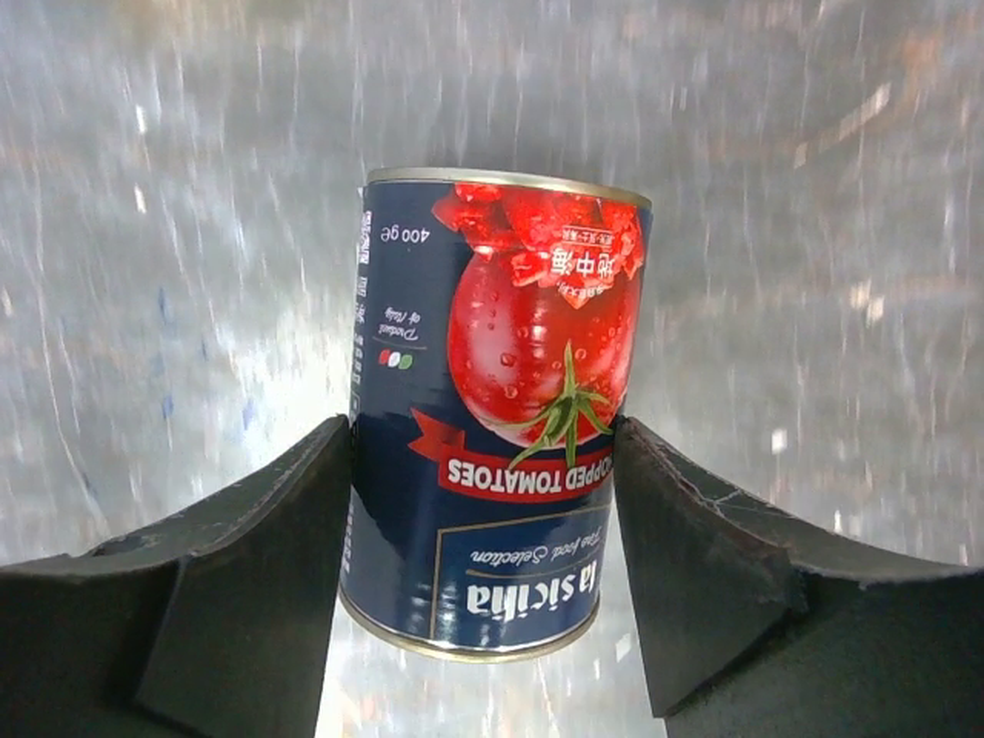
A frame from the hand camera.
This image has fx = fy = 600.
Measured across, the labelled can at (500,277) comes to 61 millimeters.
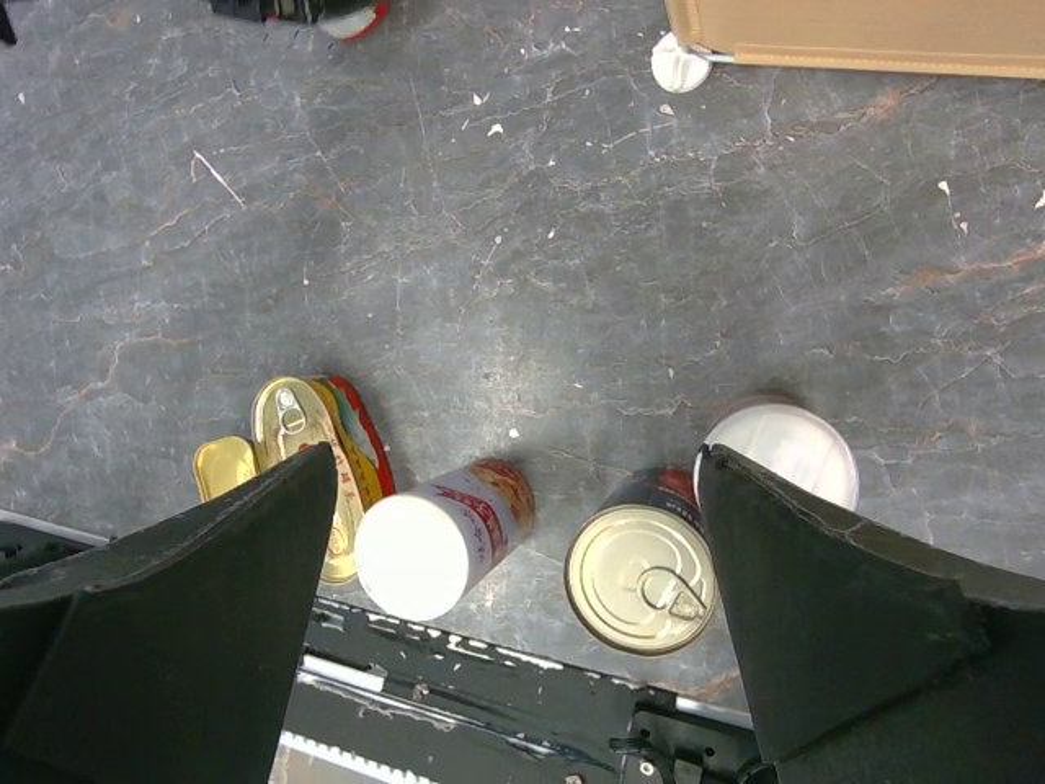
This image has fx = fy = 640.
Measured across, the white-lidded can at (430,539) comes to 62 millimeters.
